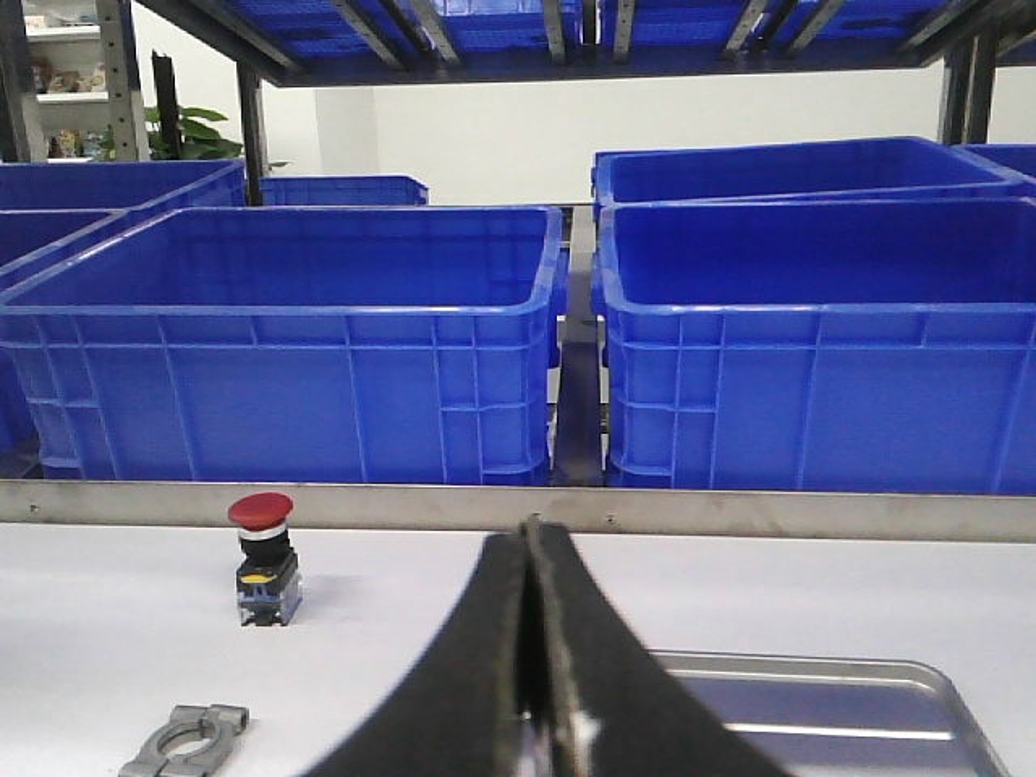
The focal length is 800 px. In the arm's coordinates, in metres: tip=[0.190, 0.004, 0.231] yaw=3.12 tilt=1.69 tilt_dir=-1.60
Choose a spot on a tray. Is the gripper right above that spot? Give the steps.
Tray: at (829, 716)
Spot straight below the gripper: below the image
Offset right in the image ≈ 0.144 m
Offset up in the image ≈ 0.249 m
Image right, in the arm's axes = (cos(yaw), sin(yaw)) = (cos(3.12), sin(3.12)) = (-1.000, 0.022)
Image up, in the arm's axes = (-sin(yaw), cos(yaw)) = (-0.022, -1.000)
Move = offset right * image right + offset up * image up = 0.144 * (-1.000, 0.022) + 0.249 * (-0.022, -1.000) = (-0.149, -0.246) m
Target = tip + move = (0.190, 0.004) + (-0.149, -0.246) = (0.041, -0.242) m
Length of the move = sqrt((-0.149)^2 + (-0.246)^2) = 0.288 m
Lined up (within 0.02 m)? 0.288 >= 0.02, so no
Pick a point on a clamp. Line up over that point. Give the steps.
Clamp: at (217, 724)
Spot straight below the gripper: below the image
Offset right in the image ≈ -0.163 m
Offset up in the image ≈ 0.241 m
Image right, in the arm's axes = (cos(yaw), sin(yaw)) = (cos(3.12), sin(3.12)) = (-1.000, 0.022)
Image up, in the arm's axes = (-sin(yaw), cos(yaw)) = (-0.022, -1.000)
Move = offset right * image right + offset up * image up = -0.163 * (-1.000, 0.022) + 0.241 * (-0.022, -1.000) = (0.158, -0.245) m
Target = tip + move = (0.190, 0.004) + (0.158, -0.245) = (0.348, -0.241) m
Length of the move = sqrt(0.158^2 + (-0.245)^2) = 0.292 m
Lined up to begin with (within 0.02 m)? 0.292 >= 0.02, so no
